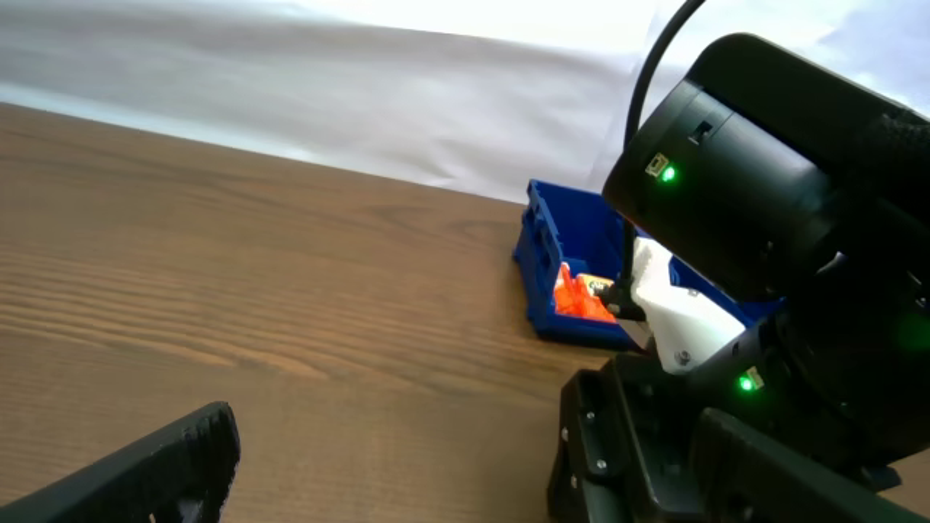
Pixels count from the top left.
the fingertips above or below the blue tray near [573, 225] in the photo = below
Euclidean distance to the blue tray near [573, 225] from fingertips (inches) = 17
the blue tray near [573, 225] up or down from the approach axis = down
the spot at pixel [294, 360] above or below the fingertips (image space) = above
